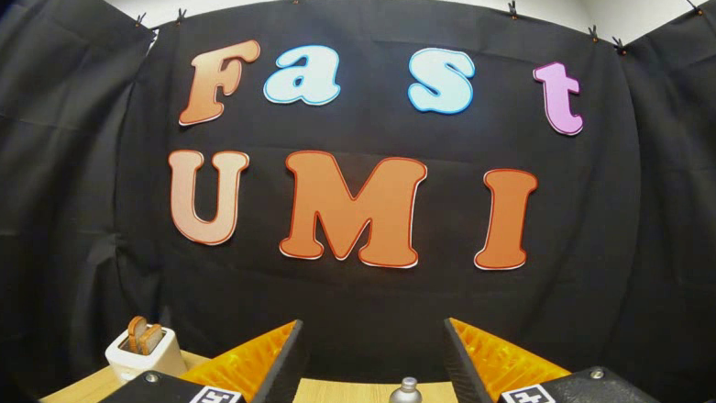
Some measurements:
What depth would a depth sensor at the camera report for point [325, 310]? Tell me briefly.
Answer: Somewhere near 75.3 centimeters.
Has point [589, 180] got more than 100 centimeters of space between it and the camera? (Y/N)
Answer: N
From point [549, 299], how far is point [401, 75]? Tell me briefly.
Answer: Around 85.1 centimeters, point to point.
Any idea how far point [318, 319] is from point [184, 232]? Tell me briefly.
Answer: Estimated: 49.9 centimeters.
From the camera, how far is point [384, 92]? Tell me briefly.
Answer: Maybe 75.4 centimeters.
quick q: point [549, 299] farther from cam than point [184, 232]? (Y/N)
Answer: N
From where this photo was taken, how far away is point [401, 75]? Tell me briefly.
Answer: Approximately 75.2 centimeters.
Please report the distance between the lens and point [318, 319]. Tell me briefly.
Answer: That's 75.4 centimeters.
